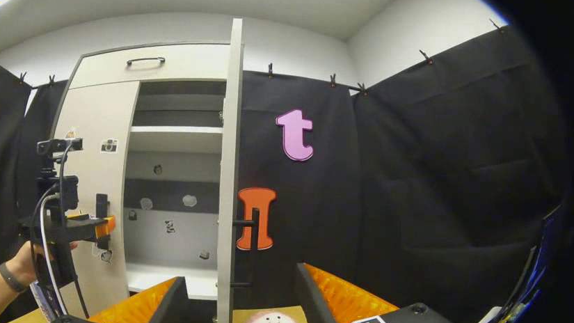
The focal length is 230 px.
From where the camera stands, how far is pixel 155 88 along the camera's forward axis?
1.333ft

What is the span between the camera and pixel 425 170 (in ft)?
2.573

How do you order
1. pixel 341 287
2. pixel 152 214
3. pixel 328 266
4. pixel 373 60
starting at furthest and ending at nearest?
pixel 373 60 > pixel 328 266 > pixel 152 214 > pixel 341 287

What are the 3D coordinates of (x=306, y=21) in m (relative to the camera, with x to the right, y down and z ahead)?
(0.238, -1.277, 1.473)

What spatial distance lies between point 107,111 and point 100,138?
0.212 ft

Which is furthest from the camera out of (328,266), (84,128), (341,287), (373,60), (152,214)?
(373,60)

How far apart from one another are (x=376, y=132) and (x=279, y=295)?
0.843 m

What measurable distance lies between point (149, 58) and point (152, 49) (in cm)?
3.8

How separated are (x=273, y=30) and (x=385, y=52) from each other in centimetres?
79.9

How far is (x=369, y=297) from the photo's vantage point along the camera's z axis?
0.091 metres

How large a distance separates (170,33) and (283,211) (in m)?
1.488

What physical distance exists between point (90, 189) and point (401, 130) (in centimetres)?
107.5

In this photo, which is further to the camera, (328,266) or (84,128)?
(328,266)

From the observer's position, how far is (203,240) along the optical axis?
0.581 m

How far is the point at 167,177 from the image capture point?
0.577 meters

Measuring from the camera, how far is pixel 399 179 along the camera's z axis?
85.5cm

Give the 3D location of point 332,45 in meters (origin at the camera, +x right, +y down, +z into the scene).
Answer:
(0.420, -1.042, 1.538)

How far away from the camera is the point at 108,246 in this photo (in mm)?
259

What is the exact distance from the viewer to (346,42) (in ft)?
5.325

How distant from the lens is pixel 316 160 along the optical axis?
81.7cm

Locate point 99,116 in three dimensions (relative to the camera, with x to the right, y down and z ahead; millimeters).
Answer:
(-345, -111, 305)

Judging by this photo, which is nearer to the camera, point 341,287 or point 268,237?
point 341,287

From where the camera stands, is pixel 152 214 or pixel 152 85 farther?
pixel 152 214
